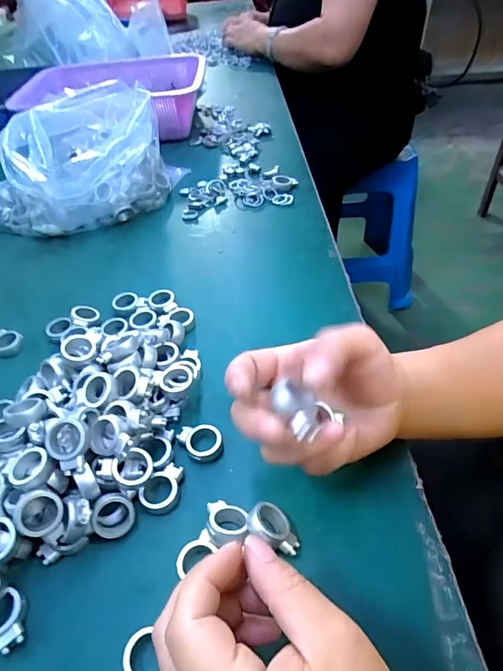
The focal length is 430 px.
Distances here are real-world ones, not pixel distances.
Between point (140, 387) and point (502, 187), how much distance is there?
5.860ft

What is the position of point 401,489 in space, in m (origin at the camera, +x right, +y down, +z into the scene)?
(0.099, 0.102, 0.282)

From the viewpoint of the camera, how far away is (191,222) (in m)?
0.54

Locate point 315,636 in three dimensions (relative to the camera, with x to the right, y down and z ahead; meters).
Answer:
(0.025, 0.117, 0.165)

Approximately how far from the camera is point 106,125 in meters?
0.58

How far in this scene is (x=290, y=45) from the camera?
35.13 inches

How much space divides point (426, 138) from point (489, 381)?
2.24 meters

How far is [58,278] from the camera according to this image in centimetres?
49.4

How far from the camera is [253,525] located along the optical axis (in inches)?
10.05

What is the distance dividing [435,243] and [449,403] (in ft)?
5.23

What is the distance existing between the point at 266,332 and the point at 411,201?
1012mm

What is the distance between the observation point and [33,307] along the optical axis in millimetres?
457

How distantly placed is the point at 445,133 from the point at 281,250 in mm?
2125

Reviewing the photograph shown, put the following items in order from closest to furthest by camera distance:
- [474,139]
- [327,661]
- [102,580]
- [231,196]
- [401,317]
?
[327,661]
[102,580]
[231,196]
[401,317]
[474,139]

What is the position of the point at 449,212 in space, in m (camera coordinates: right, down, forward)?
(0.836, -0.522, 1.829)

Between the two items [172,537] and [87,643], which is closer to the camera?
[87,643]

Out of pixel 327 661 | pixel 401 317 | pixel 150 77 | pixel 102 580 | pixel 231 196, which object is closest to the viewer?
pixel 327 661

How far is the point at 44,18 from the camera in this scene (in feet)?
2.62

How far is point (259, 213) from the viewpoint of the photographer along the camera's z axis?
1.799ft

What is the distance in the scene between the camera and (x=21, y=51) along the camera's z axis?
0.90 meters

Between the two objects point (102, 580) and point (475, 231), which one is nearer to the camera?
point (102, 580)

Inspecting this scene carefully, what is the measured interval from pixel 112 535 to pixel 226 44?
111.0 cm

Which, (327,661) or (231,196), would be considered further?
(231,196)
